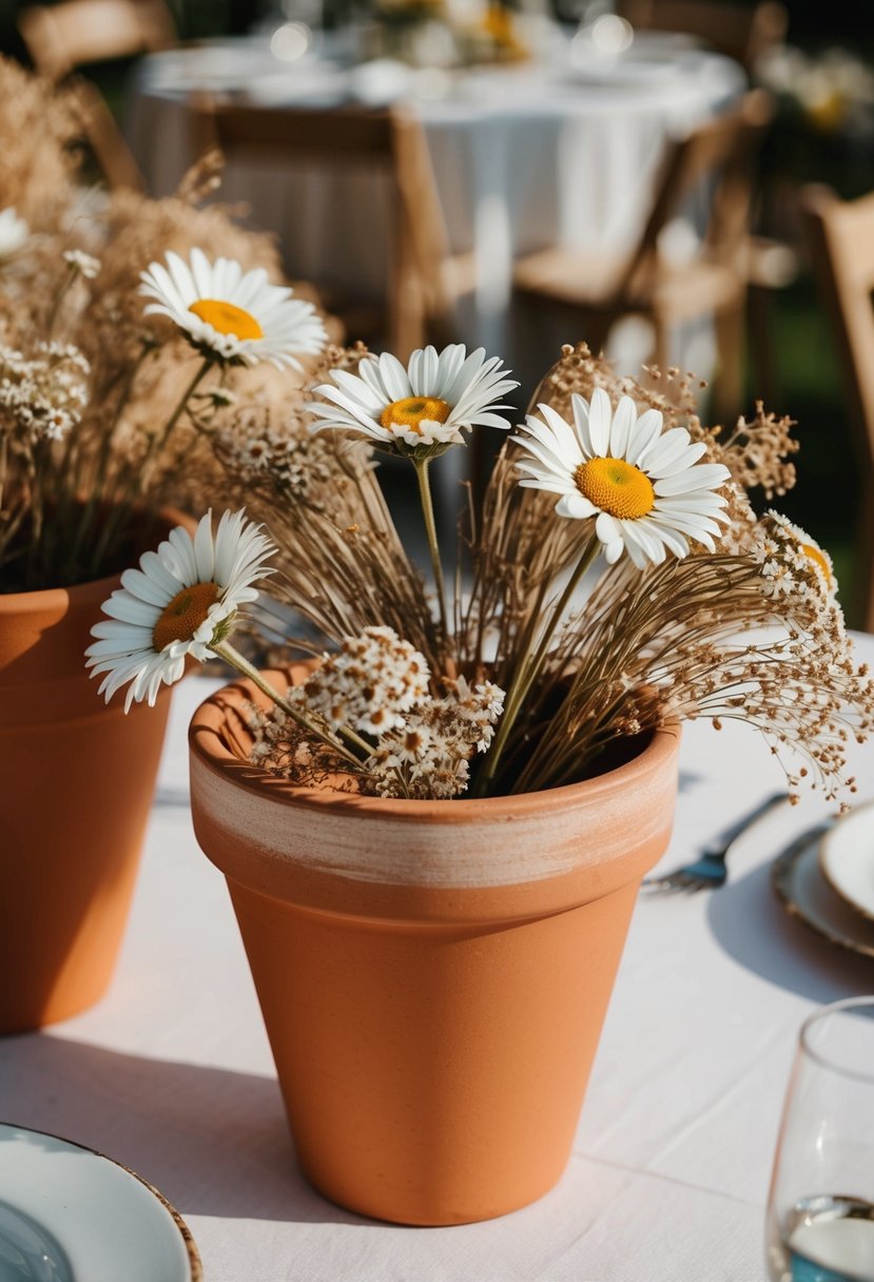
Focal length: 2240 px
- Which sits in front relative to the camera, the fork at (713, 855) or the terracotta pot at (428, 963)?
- That's the terracotta pot.
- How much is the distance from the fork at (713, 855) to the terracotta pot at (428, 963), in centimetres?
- Estimated: 23.2 centimetres.
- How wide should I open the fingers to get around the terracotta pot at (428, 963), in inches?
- The terracotta pot at (428, 963): about 4.9 inches.
